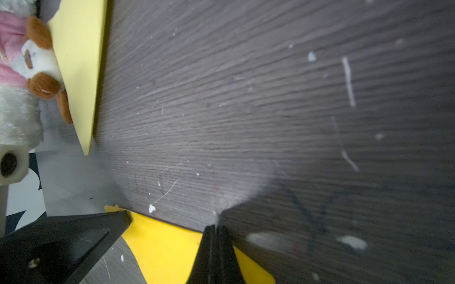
I need to point straight at the plush near 42,66. How much left/right, how much up/down?
(A) 21 cm left, 8 cm down
(B) 21 cm right, 8 cm up
(C) 21 cm right, 8 cm down
(D) 21 cm left, 8 cm up
D

From what the wrist cam shows, up or down to be dead-on the pale yellow triangle near 78,62?
(A) up
(B) down
A

How far does the TCP still need to travel forward to reach the level of the plush near 42,66?
(A) 22 cm
(B) 14 cm
B

Would a 30 cm advance of the TCP along its approach vector fall short of the pale yellow triangle near 78,62?
(A) Yes
(B) No
B

Compute the lateral displacement of the pale yellow triangle near 78,62 from the center of the fingertips.
(A) 15 cm left
(B) 15 cm right
A

